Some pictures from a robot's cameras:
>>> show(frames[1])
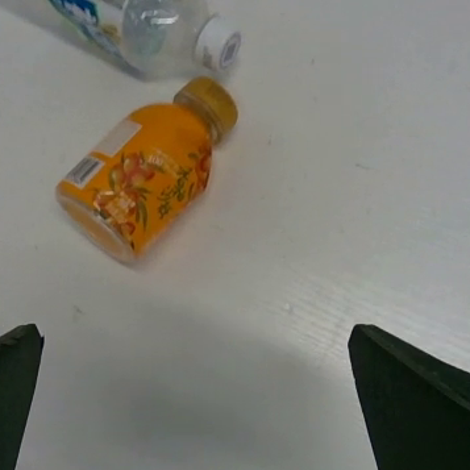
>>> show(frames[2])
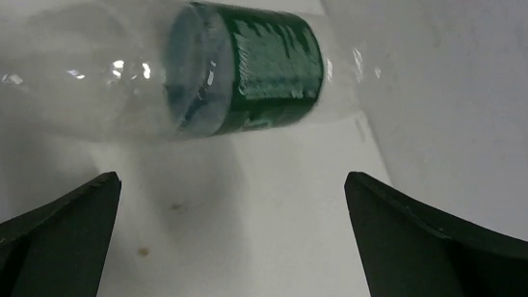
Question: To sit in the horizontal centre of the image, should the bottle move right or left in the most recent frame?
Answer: Right

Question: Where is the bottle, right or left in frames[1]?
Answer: Left

